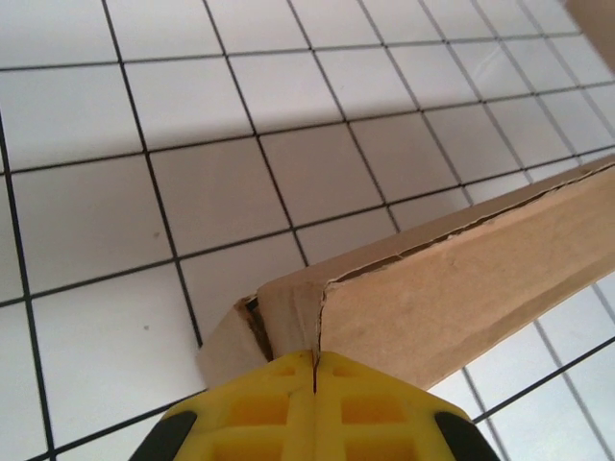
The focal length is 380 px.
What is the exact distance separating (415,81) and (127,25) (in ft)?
1.044

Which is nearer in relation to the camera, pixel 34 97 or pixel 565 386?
pixel 34 97

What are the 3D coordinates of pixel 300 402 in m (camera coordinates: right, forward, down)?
(-0.001, 0.067, 0.030)

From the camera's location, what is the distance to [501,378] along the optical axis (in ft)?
1.080

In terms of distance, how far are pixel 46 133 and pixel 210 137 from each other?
0.426 ft

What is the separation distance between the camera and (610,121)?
1.753 ft

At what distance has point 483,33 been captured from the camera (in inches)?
21.00

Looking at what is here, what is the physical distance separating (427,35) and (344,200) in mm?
293

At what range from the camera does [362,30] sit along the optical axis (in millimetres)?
462

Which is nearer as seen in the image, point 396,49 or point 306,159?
point 306,159

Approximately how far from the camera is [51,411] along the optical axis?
0.773ft

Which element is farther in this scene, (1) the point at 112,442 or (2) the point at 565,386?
(2) the point at 565,386

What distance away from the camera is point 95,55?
345 mm

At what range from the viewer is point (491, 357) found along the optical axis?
335 mm

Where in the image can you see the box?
[452,287]

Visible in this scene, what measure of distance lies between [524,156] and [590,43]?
32.5 centimetres

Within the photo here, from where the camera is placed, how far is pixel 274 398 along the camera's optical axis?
7.1cm

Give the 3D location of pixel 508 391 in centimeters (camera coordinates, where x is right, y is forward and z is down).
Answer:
(17.6, 32.7, 13.8)
